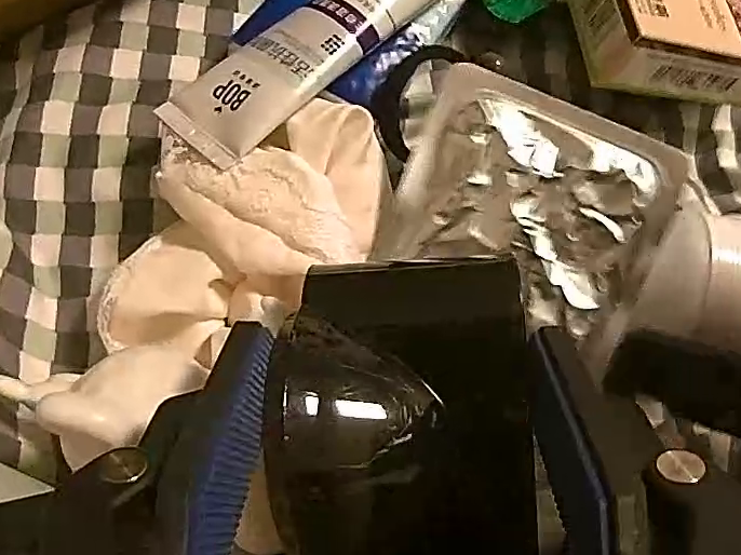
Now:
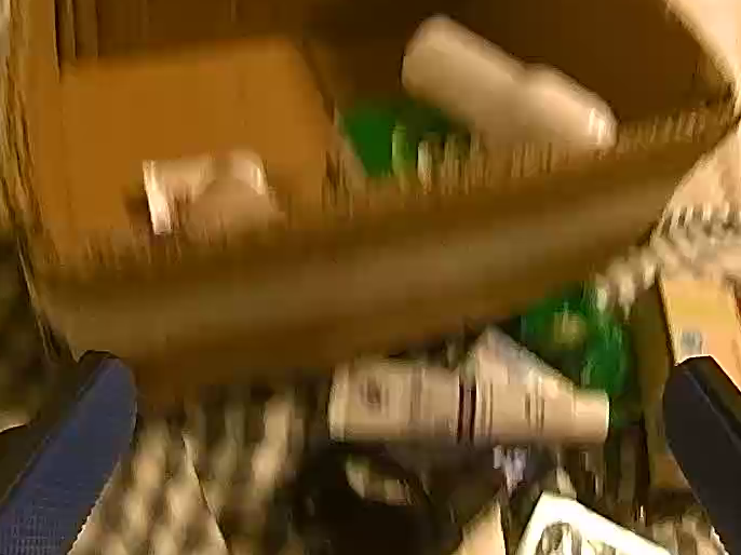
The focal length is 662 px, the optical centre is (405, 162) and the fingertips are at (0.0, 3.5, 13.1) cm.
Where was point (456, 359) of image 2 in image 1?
out of view
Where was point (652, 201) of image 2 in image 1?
out of view
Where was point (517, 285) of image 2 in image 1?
out of view
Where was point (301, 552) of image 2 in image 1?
[113, 234]
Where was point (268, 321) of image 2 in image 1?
out of view
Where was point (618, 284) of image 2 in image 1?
out of view
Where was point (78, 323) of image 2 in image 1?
out of view
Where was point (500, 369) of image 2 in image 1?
out of view
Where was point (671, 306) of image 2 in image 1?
out of view
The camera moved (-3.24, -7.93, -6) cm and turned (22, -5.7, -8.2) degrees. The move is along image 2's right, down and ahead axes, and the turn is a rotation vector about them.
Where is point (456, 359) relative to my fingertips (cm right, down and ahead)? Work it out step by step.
Match in image 1: out of view, so can't triangulate
Depth by eye ≈ 30.0 cm
Right of the camera ≈ 2.4 cm
Down from the camera ≈ 9.2 cm
From the fingertips = (right, down, depth) − fingertips = (2.4, 9.2, 30.0) − (0.0, 3.5, 13.1) = (2.4, 5.7, 16.9) cm
Would closing now pinch that exact spot? no
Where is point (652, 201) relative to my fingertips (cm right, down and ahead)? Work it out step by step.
Match in image 1: out of view, so can't triangulate
Depth by eye ≈ 27.5 cm
Right of the camera ≈ 10.8 cm
Down from the camera ≈ 1.7 cm
From the fingertips = (right, down, depth) − fingertips = (10.8, 1.7, 27.5) − (0.0, 3.5, 13.1) = (10.8, -1.8, 14.4) cm
Would closing now pinch that exact spot? no
